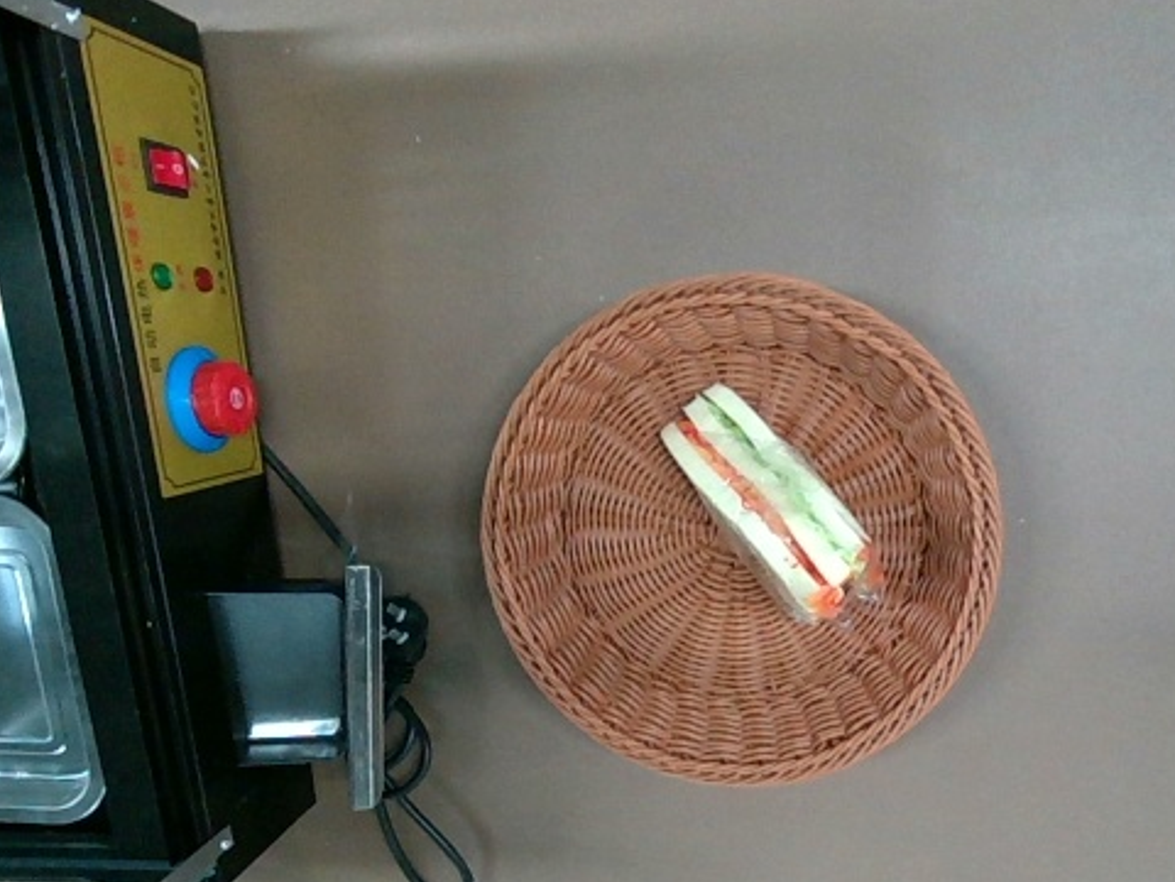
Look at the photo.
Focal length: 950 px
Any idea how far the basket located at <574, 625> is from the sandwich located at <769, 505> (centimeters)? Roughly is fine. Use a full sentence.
The basket located at <574, 625> and the sandwich located at <769, 505> sit about 17 cm from each other.
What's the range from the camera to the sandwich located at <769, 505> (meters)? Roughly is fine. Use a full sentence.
The camera is separated from the sandwich located at <769, 505> by 0.48 m.
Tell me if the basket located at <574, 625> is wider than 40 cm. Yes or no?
no
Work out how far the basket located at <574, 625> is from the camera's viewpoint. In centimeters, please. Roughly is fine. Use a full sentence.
Looking through the camera, the basket located at <574, 625> is about 59 cm away.
